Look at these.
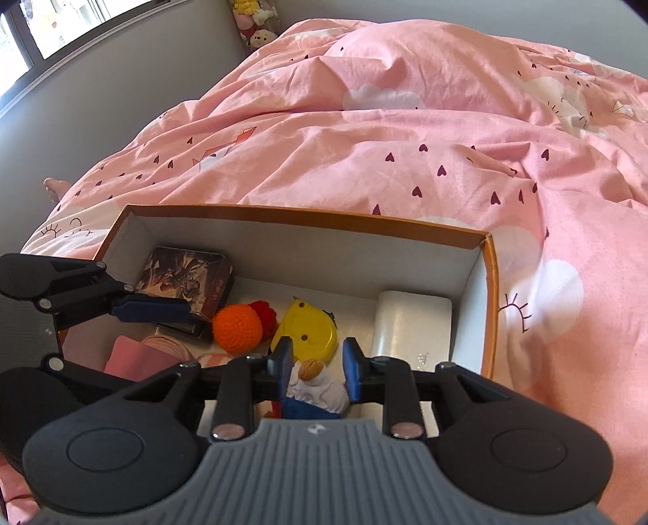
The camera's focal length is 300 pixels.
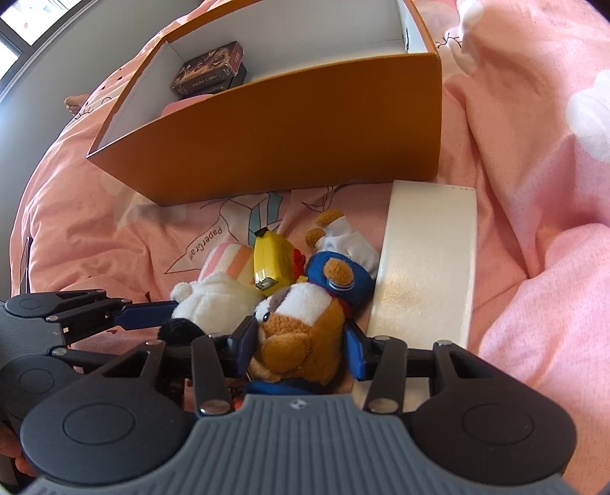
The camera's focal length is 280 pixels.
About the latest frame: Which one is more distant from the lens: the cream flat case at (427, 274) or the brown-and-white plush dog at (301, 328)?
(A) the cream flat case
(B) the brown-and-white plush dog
(A) the cream flat case
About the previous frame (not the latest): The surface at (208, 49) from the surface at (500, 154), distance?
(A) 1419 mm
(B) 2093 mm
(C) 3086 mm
(A) 1419 mm
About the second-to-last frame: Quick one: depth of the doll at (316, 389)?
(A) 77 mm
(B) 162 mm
(B) 162 mm
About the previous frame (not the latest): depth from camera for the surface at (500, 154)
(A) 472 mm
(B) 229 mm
(B) 229 mm
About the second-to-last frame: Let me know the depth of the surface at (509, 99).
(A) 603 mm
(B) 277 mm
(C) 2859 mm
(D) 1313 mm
(B) 277 mm
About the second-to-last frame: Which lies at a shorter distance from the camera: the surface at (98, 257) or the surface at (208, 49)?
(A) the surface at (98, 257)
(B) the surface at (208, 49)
(A) the surface at (98, 257)
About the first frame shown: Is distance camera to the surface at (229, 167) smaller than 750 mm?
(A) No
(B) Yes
(B) Yes
